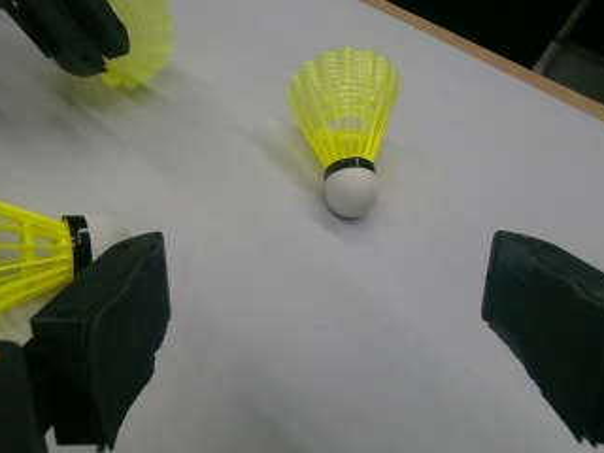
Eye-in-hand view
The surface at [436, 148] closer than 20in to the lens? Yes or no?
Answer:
Yes.
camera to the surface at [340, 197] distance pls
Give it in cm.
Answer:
19.8cm.
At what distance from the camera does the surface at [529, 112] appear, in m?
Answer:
0.340m.
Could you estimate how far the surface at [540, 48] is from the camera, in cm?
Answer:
145.0cm.
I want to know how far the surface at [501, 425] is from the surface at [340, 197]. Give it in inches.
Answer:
4.5in.
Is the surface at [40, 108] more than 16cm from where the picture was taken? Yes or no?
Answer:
Yes.
